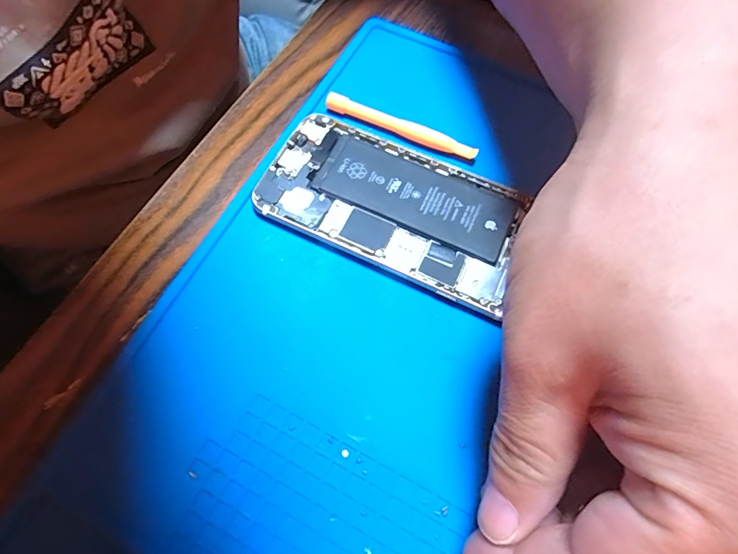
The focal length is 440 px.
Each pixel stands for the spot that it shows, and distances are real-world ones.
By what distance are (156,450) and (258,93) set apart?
190 millimetres

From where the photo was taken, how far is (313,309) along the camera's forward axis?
19.4 cm

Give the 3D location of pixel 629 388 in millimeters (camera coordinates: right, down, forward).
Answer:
(55, 24, 97)

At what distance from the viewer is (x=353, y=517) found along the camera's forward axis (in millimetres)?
162

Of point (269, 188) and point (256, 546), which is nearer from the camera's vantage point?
point (256, 546)

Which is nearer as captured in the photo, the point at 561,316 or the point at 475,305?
the point at 561,316

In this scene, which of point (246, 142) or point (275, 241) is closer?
point (275, 241)

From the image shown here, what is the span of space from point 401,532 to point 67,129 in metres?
0.318

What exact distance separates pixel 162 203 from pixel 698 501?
0.221 m

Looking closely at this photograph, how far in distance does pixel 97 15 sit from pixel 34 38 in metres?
0.035

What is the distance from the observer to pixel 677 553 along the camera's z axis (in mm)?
92

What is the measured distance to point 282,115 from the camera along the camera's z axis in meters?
0.237

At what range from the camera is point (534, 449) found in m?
0.122

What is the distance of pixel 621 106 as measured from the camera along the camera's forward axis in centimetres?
11.1

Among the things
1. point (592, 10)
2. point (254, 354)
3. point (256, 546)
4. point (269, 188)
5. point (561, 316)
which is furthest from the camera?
point (269, 188)

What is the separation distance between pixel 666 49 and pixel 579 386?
0.275ft

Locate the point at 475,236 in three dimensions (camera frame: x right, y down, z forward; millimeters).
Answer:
(49, -19, 210)

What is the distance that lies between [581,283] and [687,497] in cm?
4.6

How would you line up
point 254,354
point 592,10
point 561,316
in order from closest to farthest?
point 561,316 < point 592,10 < point 254,354

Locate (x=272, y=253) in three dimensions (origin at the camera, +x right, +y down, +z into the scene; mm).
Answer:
(-46, -11, 202)

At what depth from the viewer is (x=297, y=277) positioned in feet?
0.651

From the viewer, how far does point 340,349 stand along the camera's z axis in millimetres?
188

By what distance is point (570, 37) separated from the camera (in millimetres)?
144
